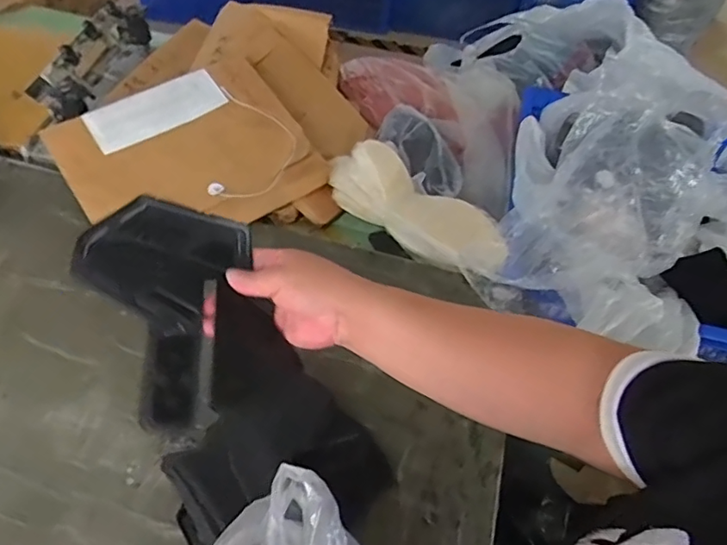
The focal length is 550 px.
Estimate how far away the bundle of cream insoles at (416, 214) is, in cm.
83.2
